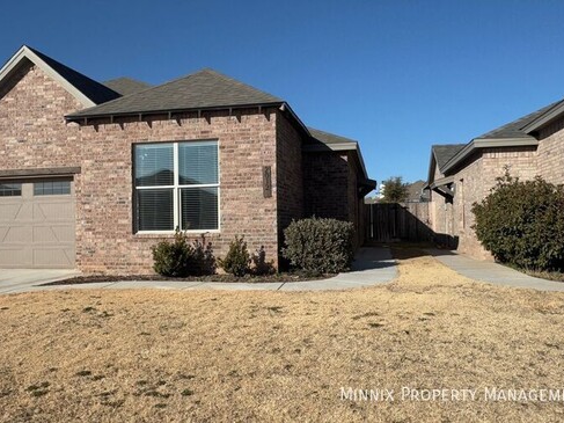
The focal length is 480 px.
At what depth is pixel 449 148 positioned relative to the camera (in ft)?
81.7

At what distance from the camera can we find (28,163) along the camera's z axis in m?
13.2

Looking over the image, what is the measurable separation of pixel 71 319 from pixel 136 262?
470 centimetres

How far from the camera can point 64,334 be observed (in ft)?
18.9

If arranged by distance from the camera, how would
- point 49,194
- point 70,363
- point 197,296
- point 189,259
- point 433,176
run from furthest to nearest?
point 433,176 → point 49,194 → point 189,259 → point 197,296 → point 70,363

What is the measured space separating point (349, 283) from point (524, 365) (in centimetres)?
508

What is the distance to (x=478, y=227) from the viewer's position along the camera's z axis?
501 inches

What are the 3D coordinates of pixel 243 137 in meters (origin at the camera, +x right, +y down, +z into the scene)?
(-0.87, -1.69, 10.87)

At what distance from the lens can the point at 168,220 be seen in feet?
36.7

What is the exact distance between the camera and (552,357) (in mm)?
4600

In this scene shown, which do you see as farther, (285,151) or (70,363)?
(285,151)

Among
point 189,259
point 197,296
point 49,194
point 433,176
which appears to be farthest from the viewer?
point 433,176

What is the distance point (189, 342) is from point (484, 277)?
718cm

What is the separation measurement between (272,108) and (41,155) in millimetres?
6886

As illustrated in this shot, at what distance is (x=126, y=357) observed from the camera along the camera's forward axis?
4.81 meters

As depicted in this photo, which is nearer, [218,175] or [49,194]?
[218,175]

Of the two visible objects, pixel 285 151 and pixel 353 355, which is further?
pixel 285 151

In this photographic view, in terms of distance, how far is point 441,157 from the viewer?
23.4m

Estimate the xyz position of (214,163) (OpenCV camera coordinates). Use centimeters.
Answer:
(-156, -110, 1106)

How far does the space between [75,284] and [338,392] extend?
25.7 feet

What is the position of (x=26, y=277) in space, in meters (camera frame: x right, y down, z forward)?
(-6.24, 1.61, 11.56)

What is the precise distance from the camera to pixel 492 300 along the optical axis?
742cm

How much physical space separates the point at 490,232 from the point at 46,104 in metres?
12.3
